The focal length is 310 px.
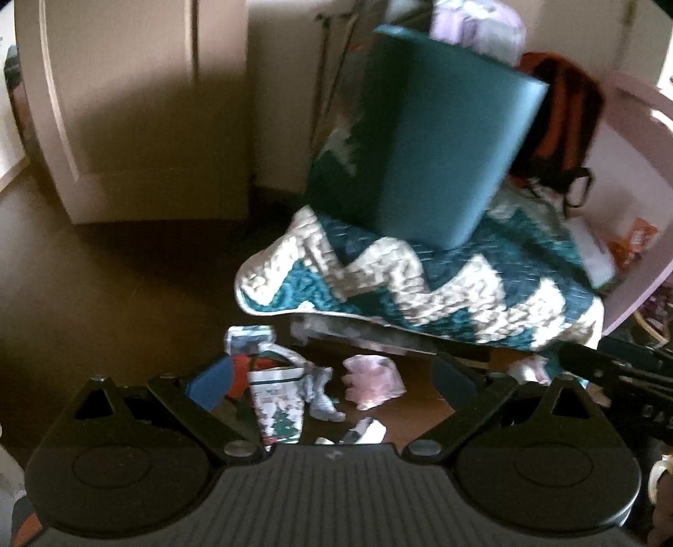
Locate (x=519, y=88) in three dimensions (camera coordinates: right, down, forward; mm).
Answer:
(202, -207, 252)

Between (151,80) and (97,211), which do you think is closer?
(151,80)

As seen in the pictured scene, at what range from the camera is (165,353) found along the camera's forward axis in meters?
0.711

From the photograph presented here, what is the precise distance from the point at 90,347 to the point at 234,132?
2.389 ft

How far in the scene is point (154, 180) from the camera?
0.862 metres

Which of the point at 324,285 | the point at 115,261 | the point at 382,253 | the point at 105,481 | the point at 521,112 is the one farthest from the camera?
the point at 115,261

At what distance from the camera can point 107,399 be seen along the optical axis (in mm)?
69

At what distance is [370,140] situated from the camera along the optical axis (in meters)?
0.372

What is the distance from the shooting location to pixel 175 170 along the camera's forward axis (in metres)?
0.846

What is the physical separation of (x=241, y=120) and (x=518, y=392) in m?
0.871

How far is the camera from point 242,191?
93.8 cm

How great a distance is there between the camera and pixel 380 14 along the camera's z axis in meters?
0.426

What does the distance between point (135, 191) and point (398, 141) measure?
926 mm

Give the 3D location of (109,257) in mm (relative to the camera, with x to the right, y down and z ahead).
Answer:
(-759, -75, 871)

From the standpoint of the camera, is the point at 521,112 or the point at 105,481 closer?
the point at 105,481

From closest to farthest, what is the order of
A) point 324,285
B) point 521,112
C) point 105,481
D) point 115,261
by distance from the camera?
point 105,481 < point 521,112 < point 324,285 < point 115,261

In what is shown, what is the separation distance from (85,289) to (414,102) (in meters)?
1.034

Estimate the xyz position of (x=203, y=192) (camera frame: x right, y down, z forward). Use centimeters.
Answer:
(-41.3, -27.7, 92.3)

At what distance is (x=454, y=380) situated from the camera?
107 millimetres

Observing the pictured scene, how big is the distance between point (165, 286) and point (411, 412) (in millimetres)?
750

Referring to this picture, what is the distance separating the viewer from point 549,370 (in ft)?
1.882

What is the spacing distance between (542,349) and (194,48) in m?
1.076

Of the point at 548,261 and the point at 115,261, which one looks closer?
the point at 548,261
